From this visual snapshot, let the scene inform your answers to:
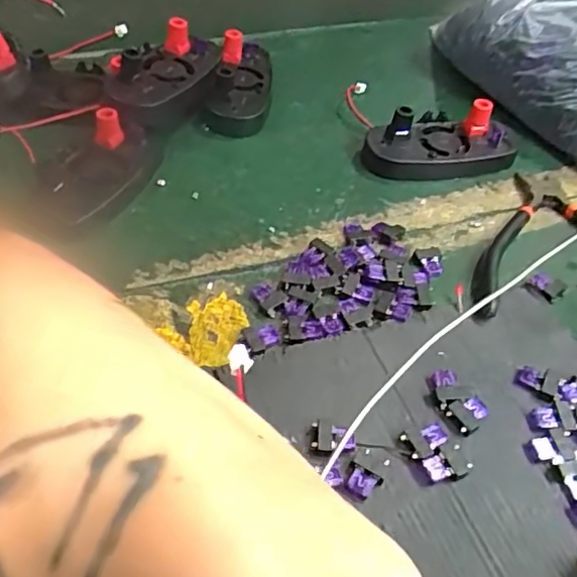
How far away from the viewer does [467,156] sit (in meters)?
0.440

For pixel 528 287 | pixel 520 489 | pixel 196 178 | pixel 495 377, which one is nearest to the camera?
pixel 520 489

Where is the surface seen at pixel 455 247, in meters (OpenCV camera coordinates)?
(0.106, -0.026, 0.385)

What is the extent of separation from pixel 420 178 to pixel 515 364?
16.4 cm

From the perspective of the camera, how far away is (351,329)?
330 millimetres

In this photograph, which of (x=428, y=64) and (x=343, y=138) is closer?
(x=343, y=138)

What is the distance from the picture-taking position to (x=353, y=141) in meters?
0.457

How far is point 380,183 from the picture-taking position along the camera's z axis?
428 millimetres

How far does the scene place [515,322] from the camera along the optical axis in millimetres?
341

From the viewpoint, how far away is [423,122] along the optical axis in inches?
17.82

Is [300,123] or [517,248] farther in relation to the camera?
[300,123]

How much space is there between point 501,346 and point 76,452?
277mm

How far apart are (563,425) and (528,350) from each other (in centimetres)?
4.5

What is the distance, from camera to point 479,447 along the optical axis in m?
0.288

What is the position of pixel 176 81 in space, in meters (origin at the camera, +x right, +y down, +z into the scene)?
(-0.082, -0.151, 0.443)

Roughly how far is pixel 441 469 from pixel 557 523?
0.177ft

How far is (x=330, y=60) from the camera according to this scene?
1.783ft

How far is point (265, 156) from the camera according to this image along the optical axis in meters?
0.436

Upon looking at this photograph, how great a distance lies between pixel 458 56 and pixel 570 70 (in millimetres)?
109

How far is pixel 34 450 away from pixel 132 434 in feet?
0.049

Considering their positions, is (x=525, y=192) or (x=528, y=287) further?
(x=525, y=192)

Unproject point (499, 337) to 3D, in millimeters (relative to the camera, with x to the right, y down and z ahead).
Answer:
(116, 27, 333)

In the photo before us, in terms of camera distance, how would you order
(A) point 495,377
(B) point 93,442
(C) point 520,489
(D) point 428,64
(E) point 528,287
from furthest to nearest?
(D) point 428,64 → (E) point 528,287 → (A) point 495,377 → (C) point 520,489 → (B) point 93,442
